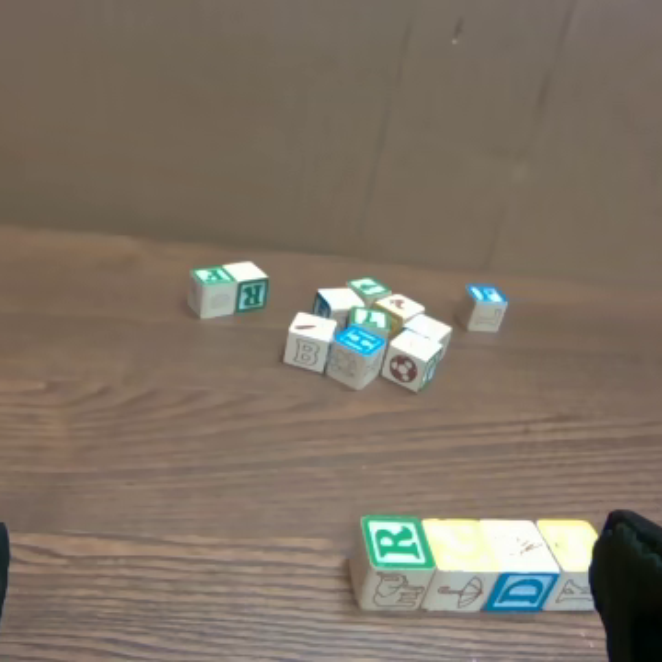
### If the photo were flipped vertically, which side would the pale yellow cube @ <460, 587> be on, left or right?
Right.

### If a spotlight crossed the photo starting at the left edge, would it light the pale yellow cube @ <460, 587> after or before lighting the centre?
After.

